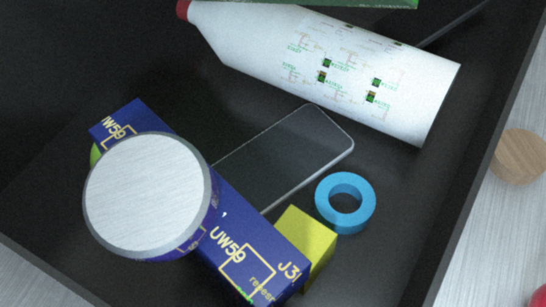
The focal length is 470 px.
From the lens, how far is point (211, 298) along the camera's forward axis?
1.346ft

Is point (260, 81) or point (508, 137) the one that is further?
point (260, 81)

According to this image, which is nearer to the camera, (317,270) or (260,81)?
(317,270)

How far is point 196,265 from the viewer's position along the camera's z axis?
0.427 metres

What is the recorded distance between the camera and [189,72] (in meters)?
0.552

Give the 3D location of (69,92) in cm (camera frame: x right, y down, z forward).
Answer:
(-21.9, -6.6, 50.1)

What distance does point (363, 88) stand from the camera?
439 mm

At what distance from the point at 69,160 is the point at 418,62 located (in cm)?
36.6

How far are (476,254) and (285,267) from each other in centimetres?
21.1

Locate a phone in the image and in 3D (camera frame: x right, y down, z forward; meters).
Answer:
(284,157), at (0.012, 0.004, 0.475)

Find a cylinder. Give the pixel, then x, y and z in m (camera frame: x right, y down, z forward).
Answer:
(519,157), at (0.239, 0.004, 0.453)

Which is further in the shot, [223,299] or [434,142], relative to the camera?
[434,142]

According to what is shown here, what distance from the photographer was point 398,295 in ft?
1.330

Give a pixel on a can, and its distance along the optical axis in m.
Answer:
[150, 198], 0.296 m

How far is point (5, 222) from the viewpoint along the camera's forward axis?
18.01 inches

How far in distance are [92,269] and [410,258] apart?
0.951ft

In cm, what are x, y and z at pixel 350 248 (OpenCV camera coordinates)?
(7.1, 8.7, 43.0)

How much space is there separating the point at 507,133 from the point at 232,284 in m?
0.326

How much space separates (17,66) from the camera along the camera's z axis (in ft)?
1.412

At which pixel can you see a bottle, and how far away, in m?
[329,63], 0.447 m

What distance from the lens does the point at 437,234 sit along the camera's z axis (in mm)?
344
